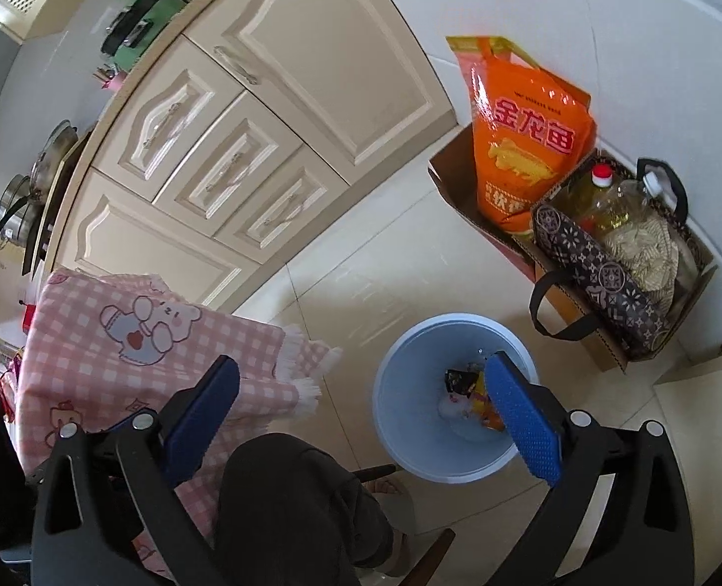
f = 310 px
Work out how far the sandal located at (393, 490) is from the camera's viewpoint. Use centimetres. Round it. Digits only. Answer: 61
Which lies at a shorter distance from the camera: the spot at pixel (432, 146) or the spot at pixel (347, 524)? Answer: spot at pixel (347, 524)
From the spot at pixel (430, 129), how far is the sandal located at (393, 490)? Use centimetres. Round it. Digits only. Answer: 101
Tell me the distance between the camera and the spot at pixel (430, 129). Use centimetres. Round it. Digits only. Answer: 84
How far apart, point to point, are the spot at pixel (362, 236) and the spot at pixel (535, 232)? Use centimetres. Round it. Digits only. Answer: 59
